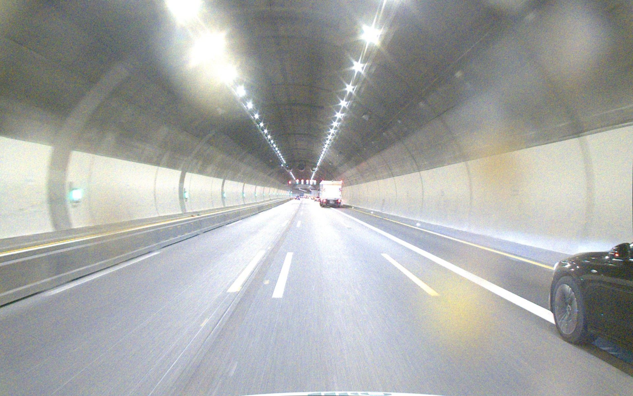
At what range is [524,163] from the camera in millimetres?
17757

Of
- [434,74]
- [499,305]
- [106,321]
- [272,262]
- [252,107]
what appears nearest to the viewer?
[106,321]

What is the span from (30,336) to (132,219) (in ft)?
76.5

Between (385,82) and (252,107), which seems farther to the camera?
(252,107)

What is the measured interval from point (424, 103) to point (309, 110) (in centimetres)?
1940

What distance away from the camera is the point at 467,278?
1003 cm

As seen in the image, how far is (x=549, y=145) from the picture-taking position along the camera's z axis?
15703 millimetres

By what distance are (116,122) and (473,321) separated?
68.0 feet

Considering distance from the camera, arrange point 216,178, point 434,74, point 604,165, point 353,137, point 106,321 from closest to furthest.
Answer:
point 106,321 → point 604,165 → point 434,74 → point 353,137 → point 216,178

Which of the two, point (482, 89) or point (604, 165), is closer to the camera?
point (604, 165)

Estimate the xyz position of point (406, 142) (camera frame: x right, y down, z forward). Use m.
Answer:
(5.27, -3.08, 33.02)

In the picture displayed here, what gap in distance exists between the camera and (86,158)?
22.5 meters

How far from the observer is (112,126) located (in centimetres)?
2343

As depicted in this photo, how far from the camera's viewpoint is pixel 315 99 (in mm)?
37718

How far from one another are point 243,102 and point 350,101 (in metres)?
7.79

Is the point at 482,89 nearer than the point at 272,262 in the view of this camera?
No

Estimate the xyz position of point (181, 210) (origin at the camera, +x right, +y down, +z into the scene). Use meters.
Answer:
(-10.32, 1.09, 39.19)

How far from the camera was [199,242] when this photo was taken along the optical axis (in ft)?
55.9

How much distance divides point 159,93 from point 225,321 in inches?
822

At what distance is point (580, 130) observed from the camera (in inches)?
544

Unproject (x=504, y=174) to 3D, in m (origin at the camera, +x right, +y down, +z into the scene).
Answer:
(6.76, -0.73, 19.71)

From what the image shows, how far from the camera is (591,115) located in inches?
512

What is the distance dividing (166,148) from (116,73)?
12955 mm
